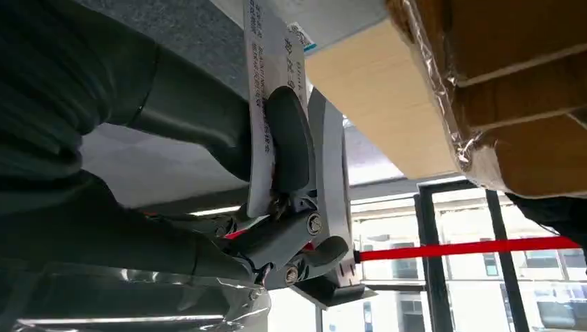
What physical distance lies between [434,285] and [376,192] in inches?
45.42

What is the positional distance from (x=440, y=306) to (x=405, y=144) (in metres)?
3.27

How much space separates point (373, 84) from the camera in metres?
0.29

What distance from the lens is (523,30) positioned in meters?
0.09

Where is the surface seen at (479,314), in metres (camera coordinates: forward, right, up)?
(2.876, 1.799, -1.433)

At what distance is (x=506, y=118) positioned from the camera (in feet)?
0.35

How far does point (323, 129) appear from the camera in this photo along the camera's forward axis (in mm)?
1383

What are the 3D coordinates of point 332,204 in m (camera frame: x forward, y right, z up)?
(1.333, 0.172, -0.168)

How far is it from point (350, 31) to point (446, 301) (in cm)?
355.7

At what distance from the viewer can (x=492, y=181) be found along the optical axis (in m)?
0.13

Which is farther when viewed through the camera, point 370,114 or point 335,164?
point 335,164

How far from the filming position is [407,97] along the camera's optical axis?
317 mm

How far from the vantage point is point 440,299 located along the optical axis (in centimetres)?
306.6

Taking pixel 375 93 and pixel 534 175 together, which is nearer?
pixel 534 175

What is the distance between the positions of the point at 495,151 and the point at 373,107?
0.21 meters

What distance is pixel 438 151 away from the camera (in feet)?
1.53

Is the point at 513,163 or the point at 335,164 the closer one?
the point at 513,163
